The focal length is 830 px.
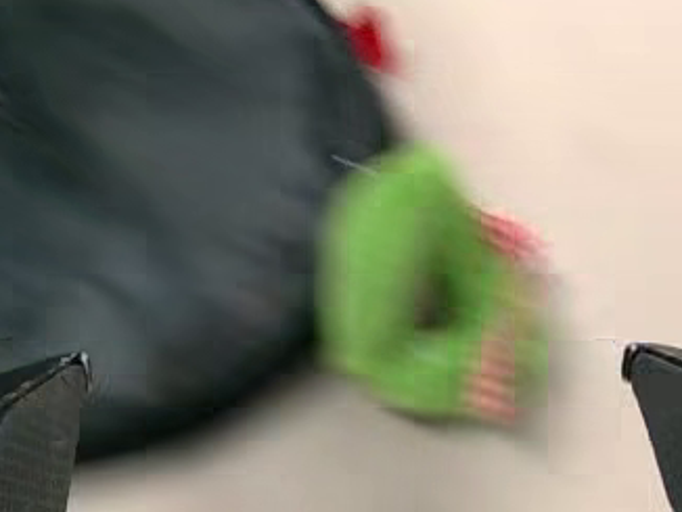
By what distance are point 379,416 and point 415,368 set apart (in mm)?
24

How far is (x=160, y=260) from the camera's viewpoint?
0.207 meters

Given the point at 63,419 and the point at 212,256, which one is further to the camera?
the point at 212,256

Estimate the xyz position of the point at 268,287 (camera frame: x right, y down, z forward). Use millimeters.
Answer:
(-19, 8, 211)

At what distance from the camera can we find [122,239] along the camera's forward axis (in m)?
0.207

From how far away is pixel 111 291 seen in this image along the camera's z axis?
0.199 metres

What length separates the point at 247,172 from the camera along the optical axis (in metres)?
0.226

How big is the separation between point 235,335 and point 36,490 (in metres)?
0.123

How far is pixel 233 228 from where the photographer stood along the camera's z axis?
0.711ft

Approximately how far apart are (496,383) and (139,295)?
91mm

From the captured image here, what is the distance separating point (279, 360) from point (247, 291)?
22 mm

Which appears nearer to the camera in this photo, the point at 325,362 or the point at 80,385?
the point at 80,385

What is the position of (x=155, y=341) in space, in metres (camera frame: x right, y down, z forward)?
(-0.045, 0.021, 0.197)

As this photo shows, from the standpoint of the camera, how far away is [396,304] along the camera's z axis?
199 millimetres

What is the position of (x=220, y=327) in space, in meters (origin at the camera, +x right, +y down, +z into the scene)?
(-0.030, 0.018, 0.203)

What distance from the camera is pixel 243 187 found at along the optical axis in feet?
0.732

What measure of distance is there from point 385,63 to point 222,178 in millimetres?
82

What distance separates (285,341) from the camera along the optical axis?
208mm

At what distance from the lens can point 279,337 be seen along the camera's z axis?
0.680ft

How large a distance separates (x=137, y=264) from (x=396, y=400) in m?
0.073
